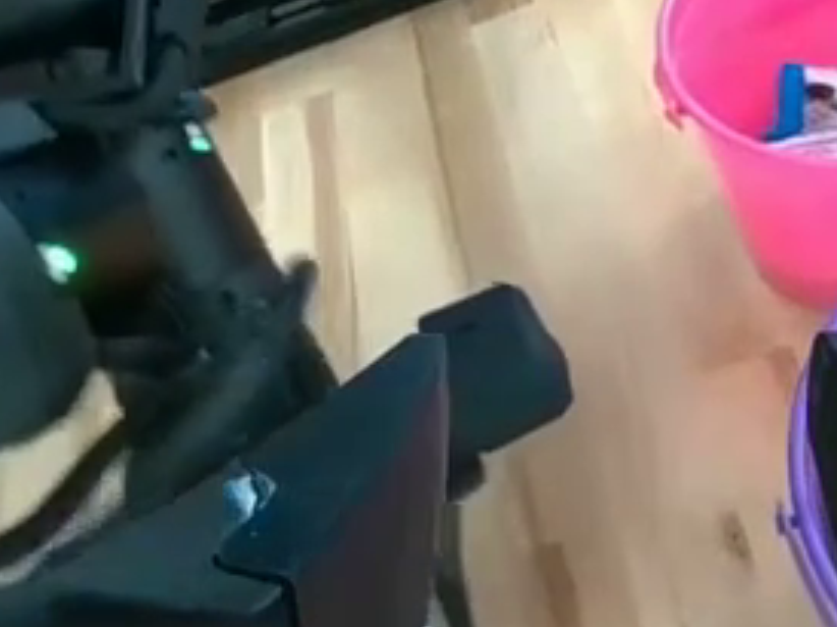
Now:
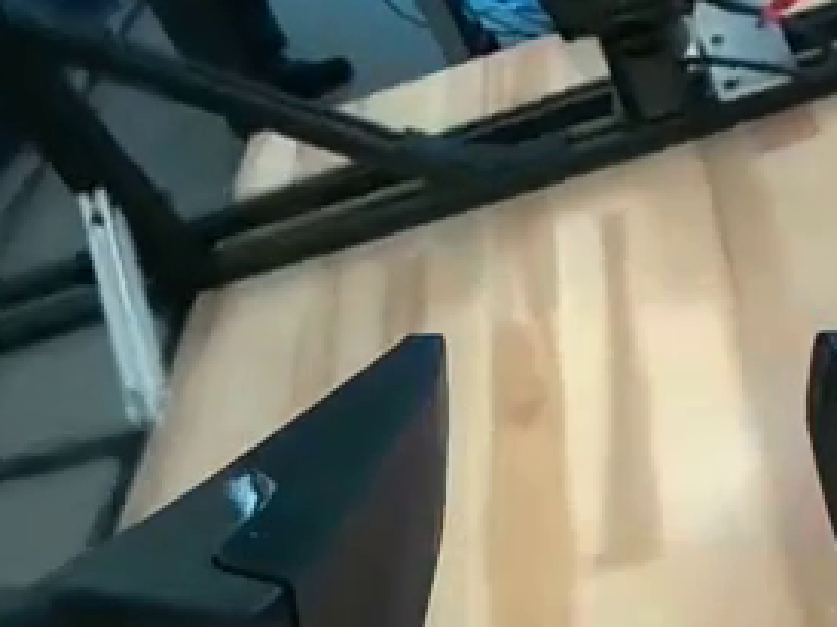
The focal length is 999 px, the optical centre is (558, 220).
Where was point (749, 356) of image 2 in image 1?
[462, 234]
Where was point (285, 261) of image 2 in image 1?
out of view
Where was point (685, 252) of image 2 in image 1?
[397, 132]
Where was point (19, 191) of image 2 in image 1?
out of view
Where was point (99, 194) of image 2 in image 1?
out of view
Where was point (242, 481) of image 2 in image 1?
on the gripper
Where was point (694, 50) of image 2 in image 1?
out of view
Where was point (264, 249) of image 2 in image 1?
out of view
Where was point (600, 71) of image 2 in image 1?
out of view
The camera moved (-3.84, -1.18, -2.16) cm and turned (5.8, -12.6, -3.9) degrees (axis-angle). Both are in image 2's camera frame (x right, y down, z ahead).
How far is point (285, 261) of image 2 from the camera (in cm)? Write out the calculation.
Match in image 1: out of view, so can't triangulate
Estimated depth ≈ 70.8 cm
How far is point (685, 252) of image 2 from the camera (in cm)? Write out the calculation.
Match in image 1: (397, 132)
Lens distortion: small
Without the rotation = (397, 132) rotated by (-5.8, 12.6, 3.9) degrees = (621, 231)
Disparity in x = 621 - 685 = -64 px
Pixels from centre = 621 - 558 = 63 px
Depth = (focal length × move right - pixels from centre × move ahead) / disparity = (999 × (-3.84) - 63 × (-2.16)) / (-64) = (-3836.16 - (-136.08)) / (-64) = -3700.08 / (-64) = 57.8 cm
